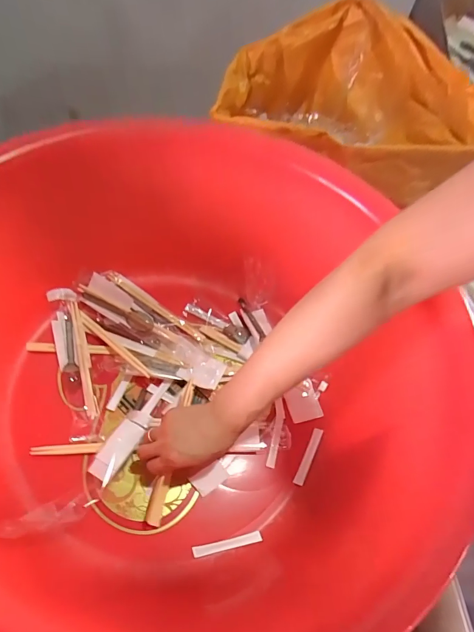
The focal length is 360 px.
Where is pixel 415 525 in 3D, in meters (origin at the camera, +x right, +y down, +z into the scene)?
(0.159, 0.193, 0.319)

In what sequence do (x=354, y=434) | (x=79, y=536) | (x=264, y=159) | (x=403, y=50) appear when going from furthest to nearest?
(x=403, y=50) → (x=264, y=159) → (x=354, y=434) → (x=79, y=536)

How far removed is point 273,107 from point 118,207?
51.5cm

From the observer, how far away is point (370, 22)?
799 mm

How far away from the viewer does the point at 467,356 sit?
401 millimetres

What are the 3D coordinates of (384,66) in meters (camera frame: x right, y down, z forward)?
(0.253, -0.428, 0.851)

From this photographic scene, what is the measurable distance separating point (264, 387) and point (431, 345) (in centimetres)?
18.9

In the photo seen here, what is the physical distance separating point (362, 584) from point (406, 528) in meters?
0.066

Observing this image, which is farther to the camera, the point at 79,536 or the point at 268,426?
the point at 268,426

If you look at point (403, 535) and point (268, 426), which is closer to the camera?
point (403, 535)

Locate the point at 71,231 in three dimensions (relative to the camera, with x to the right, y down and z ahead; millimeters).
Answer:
(-264, -122, 581)

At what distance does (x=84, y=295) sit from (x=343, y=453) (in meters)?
0.452

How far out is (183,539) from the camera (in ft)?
1.335

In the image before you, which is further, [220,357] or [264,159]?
[220,357]

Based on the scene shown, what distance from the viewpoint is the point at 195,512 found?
0.433 meters

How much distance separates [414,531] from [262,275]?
41.2cm

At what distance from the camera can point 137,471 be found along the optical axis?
44.8cm

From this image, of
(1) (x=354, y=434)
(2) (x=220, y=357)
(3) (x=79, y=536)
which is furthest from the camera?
(2) (x=220, y=357)

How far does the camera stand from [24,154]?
470mm

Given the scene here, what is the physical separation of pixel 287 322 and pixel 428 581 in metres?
0.248

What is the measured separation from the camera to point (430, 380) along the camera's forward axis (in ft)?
1.385

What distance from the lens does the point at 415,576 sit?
27.1 cm

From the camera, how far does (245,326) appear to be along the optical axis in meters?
0.611
